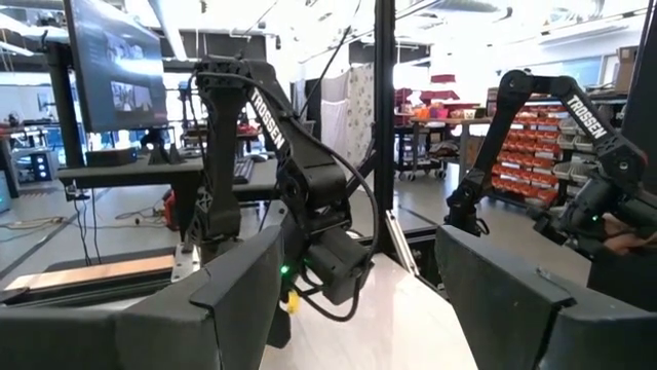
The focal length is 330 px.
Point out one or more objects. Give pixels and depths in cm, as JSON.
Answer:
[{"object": "screen", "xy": [112, 63], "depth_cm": 110.6}]

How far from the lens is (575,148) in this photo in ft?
10.101

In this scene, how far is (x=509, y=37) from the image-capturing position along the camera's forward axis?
4.976 metres

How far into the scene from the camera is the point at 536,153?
3.453 metres

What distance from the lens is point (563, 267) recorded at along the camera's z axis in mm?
2358

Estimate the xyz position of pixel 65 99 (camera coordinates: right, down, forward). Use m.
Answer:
(-0.840, -0.281, 1.039)

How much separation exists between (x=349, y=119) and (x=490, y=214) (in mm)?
2164

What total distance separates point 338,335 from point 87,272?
1.713 ft

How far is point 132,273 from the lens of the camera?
64.3 centimetres

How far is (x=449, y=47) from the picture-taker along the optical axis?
5.086m

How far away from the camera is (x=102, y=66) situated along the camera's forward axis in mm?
1050

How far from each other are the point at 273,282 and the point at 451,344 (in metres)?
0.454

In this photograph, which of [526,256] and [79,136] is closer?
[79,136]

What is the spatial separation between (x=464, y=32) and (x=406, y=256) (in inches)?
211.83

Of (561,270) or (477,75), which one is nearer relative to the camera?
(561,270)

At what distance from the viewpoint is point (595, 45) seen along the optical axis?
14.300ft

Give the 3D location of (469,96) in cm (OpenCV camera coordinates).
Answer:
(204.6, -136.4, 490.1)

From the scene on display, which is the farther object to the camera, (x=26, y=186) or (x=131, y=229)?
(x=26, y=186)
